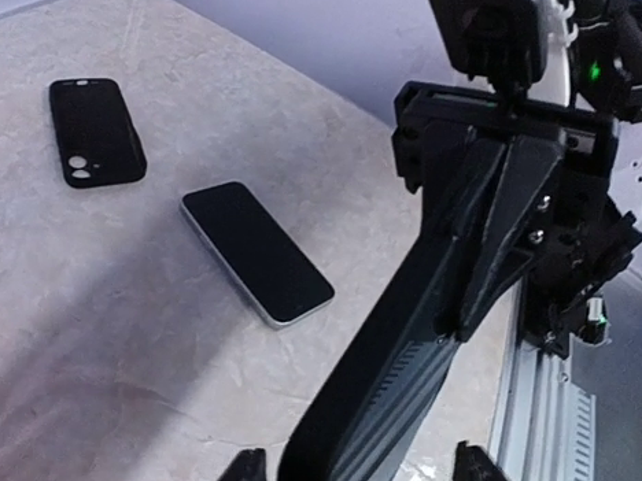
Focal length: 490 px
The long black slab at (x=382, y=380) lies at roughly 10.5 centimeters from the camera.
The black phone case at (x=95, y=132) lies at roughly 41.3 centimeters from the camera.
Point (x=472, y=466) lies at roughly 8.1 centimeters from the camera.
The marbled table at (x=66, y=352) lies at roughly 28.4 centimeters from the camera.
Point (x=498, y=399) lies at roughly 40.4 centimeters from the camera.
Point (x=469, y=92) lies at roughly 19.7 centimeters from the camera.
